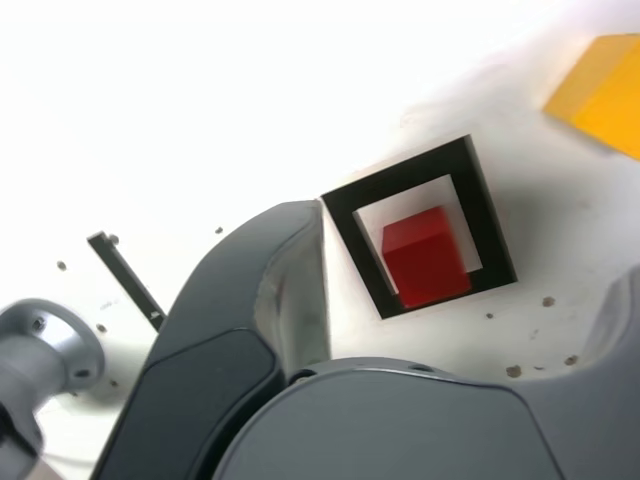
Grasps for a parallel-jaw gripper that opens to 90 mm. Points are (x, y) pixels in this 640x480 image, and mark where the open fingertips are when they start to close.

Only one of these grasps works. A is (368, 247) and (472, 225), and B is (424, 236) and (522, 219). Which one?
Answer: A

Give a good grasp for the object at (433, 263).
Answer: [[376, 262], [472, 233]]

